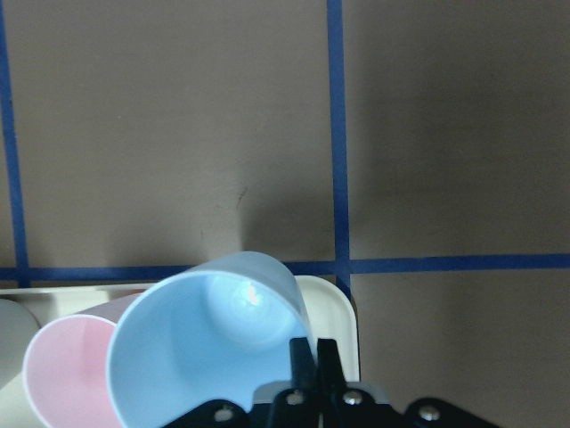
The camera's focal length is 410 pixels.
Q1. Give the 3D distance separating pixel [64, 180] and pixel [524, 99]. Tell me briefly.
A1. roughly 323 millimeters

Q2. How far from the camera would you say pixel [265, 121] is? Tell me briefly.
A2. Around 285 millimeters.

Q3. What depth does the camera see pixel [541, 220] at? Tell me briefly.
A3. 275 millimeters, roughly.

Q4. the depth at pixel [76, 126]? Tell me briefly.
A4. Somewhere near 297 millimeters.

